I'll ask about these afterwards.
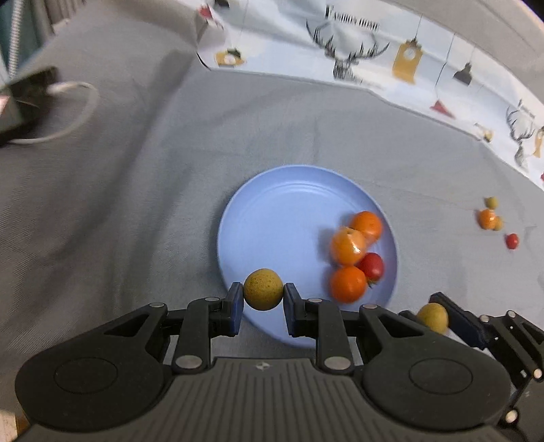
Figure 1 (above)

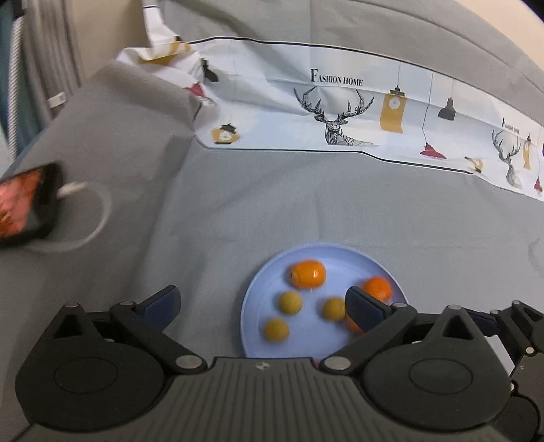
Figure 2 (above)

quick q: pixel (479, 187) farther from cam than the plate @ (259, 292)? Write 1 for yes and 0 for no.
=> 1
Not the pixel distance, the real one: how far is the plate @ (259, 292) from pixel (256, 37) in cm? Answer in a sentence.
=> Pixel (256, 37) lies at a distance from the plate @ (259, 292) of about 47.2 cm.
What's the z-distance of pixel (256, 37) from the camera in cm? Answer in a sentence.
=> The distance between the lens and pixel (256, 37) is 40.3 cm.
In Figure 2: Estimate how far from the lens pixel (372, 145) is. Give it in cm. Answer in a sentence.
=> The camera depth at pixel (372, 145) is 48.9 cm.
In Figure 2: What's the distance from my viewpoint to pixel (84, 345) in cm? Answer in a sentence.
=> The camera is separated from pixel (84, 345) by 5.6 cm.
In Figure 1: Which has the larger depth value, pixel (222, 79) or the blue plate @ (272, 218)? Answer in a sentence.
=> Given pixel (222, 79) and the blue plate @ (272, 218), the farther one from the lens is pixel (222, 79).
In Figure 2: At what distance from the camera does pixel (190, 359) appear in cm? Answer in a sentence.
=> The z-distance from the camera to pixel (190, 359) is 6.1 cm.
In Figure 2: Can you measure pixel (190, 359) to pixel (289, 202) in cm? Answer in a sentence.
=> From pixel (190, 359) to pixel (289, 202) it is 33.2 cm.
